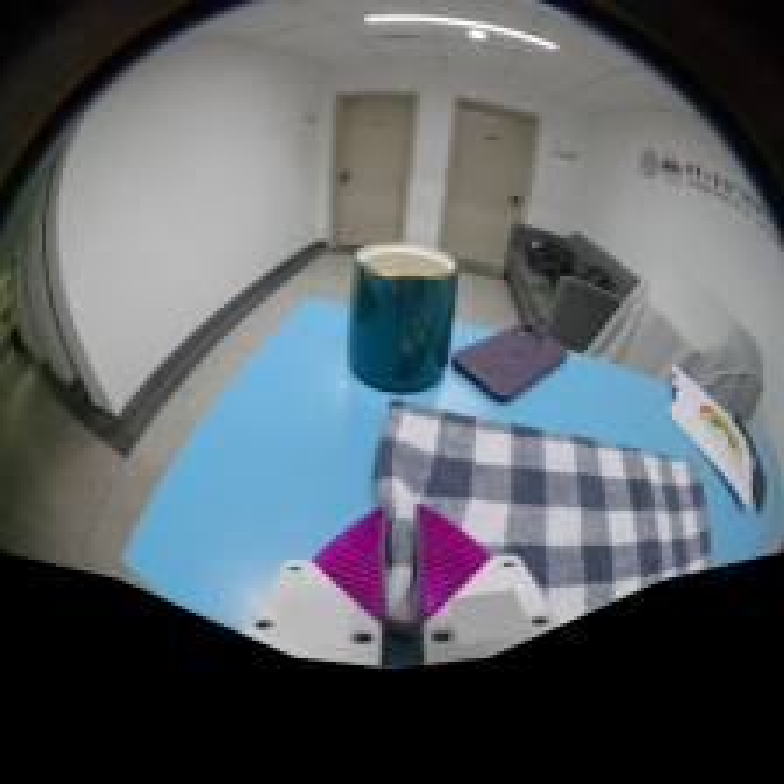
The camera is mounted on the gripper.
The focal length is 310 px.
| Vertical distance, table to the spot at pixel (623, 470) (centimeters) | 1.8 |
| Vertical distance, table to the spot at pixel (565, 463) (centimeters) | 1.6 |
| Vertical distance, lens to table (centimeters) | 20.0 |
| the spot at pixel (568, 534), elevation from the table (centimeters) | 1.5 |
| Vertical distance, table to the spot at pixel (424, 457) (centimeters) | 1.5 |
